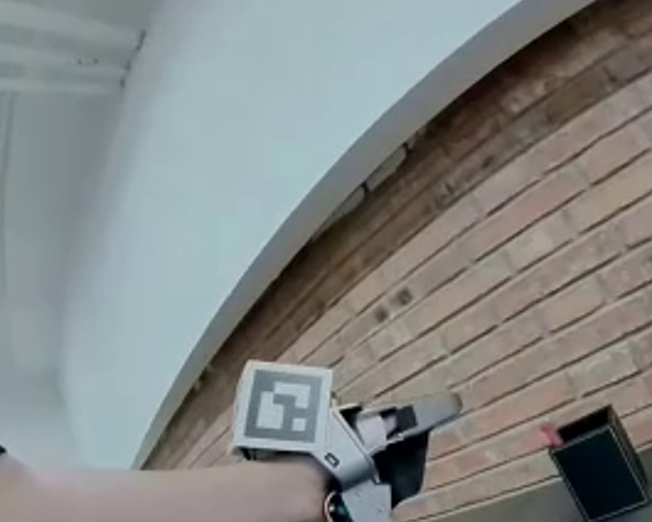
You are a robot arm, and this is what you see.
Operator: The surface at (190, 230) nearer to the lens than the pen holder near (601, 466)?
[1] No
[2] Yes
Robot: [1] No
Operator: Find the depth of the surface at (279, 126).
[1] 376 millimetres
[2] 818 millimetres
Robot: [2] 818 millimetres
Operator: Need to know if the surface at (631, 80) is further from the camera than the surface at (446, 461).
[1] Yes
[2] No
Robot: [2] No
Operator: Please tell me whether the surface at (249, 441) or the surface at (515, 503) is farther from the camera.
[1] the surface at (515, 503)
[2] the surface at (249, 441)
Robot: [1] the surface at (515, 503)
Operator: i need the depth for the surface at (549, 178)
[1] 281 millimetres
[2] 528 millimetres
Robot: [2] 528 millimetres
Operator: Quick check: how far is the surface at (446, 461) from the pen holder near (601, 466)?
[1] 410 millimetres
[2] 195 millimetres
Robot: [1] 410 millimetres
